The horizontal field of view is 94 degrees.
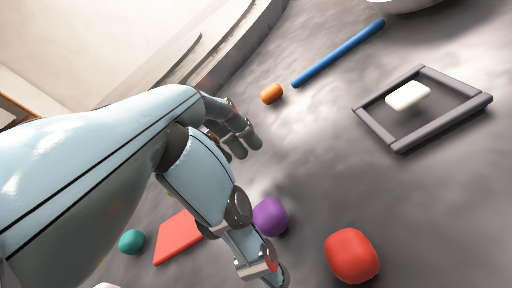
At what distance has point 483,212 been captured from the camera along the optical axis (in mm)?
136

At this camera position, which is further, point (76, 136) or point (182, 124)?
point (182, 124)

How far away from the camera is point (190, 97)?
0.13 m

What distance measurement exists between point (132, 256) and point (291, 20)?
53.5cm

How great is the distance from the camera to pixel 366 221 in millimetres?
171

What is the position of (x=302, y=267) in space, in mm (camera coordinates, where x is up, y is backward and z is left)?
(-92, -177, -34)

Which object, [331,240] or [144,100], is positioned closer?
[144,100]

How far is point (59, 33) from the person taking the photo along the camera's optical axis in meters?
3.13

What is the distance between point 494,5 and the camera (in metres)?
0.22

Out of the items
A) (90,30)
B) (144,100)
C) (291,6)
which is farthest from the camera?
(90,30)

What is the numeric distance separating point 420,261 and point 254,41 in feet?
1.68

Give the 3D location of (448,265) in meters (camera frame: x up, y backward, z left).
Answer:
(-0.067, -0.131, -0.106)

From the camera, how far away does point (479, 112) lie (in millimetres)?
172

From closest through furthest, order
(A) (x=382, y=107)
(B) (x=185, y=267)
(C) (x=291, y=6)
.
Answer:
(A) (x=382, y=107) → (B) (x=185, y=267) → (C) (x=291, y=6)

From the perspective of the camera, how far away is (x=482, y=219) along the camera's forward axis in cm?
13.4

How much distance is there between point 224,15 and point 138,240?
0.72 meters

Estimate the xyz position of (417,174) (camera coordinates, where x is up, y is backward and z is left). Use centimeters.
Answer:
(-2.2, -17.0, -11.5)

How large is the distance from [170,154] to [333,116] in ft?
0.66

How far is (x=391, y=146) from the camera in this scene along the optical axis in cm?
18.4

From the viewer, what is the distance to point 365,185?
188 mm

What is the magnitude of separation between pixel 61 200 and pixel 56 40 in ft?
14.10

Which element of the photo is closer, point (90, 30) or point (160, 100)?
point (160, 100)
